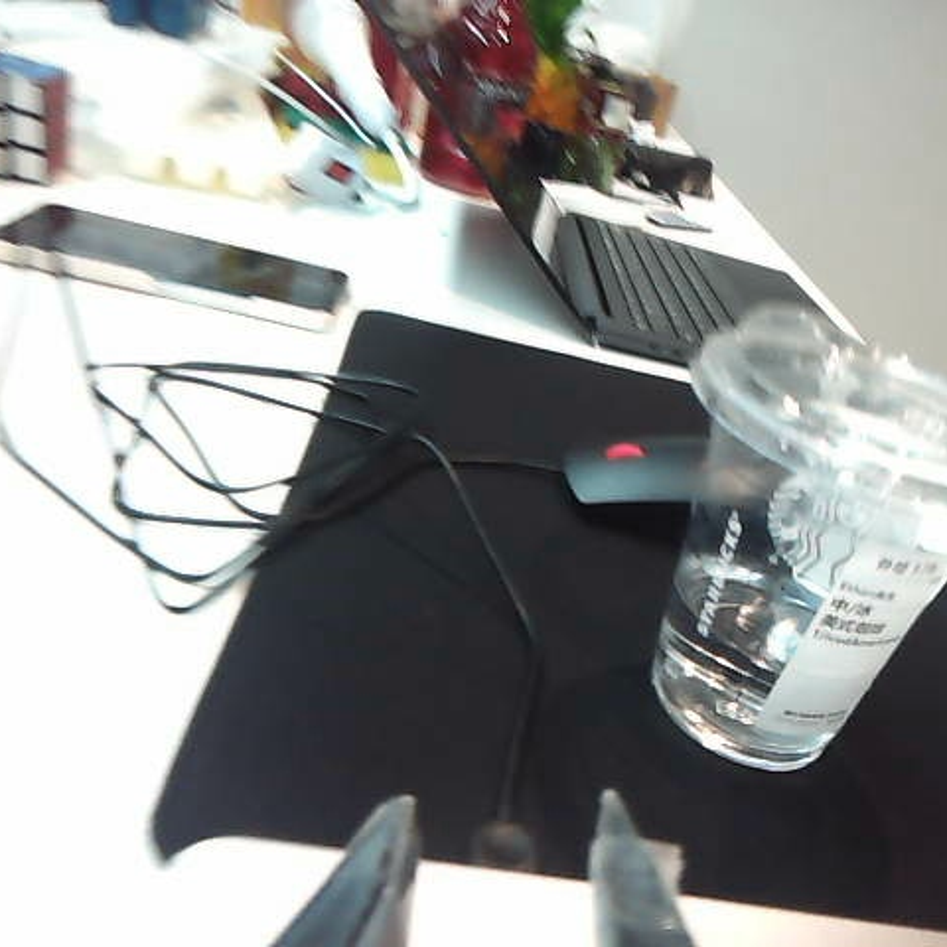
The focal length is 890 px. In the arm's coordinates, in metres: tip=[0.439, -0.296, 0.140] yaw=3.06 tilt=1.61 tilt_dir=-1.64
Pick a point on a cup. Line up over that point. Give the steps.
Cup: pixel (823, 575)
Spot straight below the gripper: below the image
Gap right in the image ≈ 0.072 m
Gap up in the image ≈ 0.119 m
Image right, in the arm's axes = (cos(yaw), sin(yaw)) = (cos(3.06), sin(3.06)) = (-0.997, 0.082)
Image up, in the arm's axes = (-sin(yaw), cos(yaw)) = (-0.082, -0.997)
Move = gap right × image right + gap up × image up = 0.072 × (-0.997, 0.082) + 0.119 × (-0.082, -0.997) = (-0.082, -0.113) m
Target = tip + move = (0.439, -0.296) + (-0.082, -0.113) = (0.357, -0.409) m
Length of the move = √((-0.082)² + (-0.113)²) = 0.140 m
Lined up before the move (within 0.02 m)? 0.140 ≥ 0.02, so no
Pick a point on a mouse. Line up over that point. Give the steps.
Mouse: pixel (626, 470)
Spot straight below the gripper: below the image
Gap right in the image ≈ 0.035 m
Gap up in the image ≈ 0.260 m
Image right, in the arm's axes = (cos(yaw), sin(yaw)) = (cos(3.06), sin(3.06)) = (-0.997, 0.082)
Image up, in the arm's axes = (-sin(yaw), cos(yaw)) = (-0.082, -0.997)
Move = gap right × image right + gap up × image up = 0.035 × (-0.997, 0.082) + 0.260 × (-0.082, -0.997) = (-0.056, -0.256) m
Target = tip + move = (0.439, -0.296) + (-0.056, -0.256) = (0.383, -0.552) m
Length of the move = √((-0.056)² + (-0.256)²) = 0.262 m
Lined up before the move (within 0.02 m)? 0.262 ≥ 0.02, so no
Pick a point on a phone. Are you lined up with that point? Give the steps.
Phone: pixel (164, 261)
Spot straight below the gripper: below the image
Gap right in the image ≈ -0.202 m
Gap up in the image ≈ 0.382 m
Image right, in the arm's axes = (cos(yaw), sin(yaw)) = (cos(3.06), sin(3.06)) = (-0.997, 0.082)
Image up, in the arm's axes = (-sin(yaw), cos(yaw)) = (-0.082, -0.997)
Move = gap right × image right + gap up × image up = -0.202 × (-0.997, 0.082) + 0.382 × (-0.082, -0.997) = (0.170, -0.397) m
Target = tip + move = (0.439, -0.296) + (0.170, -0.397) = (0.609, -0.693) m
Length of the move = √(0.170² + (-0.397)²) = 0.432 m
Lined up (within 0.02 m)? 0.432 ≥ 0.02, so no
